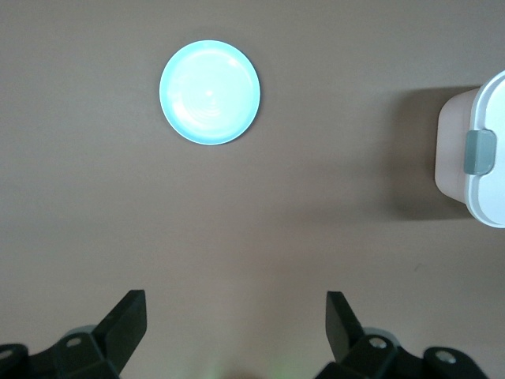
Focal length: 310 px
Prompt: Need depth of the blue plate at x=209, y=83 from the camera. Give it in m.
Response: about 0.569 meters

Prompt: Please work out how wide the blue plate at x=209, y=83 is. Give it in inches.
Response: about 7.3 inches

